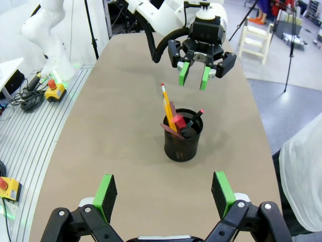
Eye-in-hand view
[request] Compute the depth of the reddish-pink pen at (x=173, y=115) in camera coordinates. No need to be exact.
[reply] Roughly 38 centimetres from the viewpoint.
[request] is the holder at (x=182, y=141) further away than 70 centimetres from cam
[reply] No
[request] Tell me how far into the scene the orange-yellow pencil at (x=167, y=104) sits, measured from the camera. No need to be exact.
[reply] Close to 38 centimetres.
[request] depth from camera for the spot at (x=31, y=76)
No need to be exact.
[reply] Roughly 93 centimetres from the viewpoint.
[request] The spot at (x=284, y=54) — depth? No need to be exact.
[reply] Roughly 267 centimetres.
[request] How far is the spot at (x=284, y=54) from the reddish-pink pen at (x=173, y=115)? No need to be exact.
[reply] My estimate is 349 centimetres.
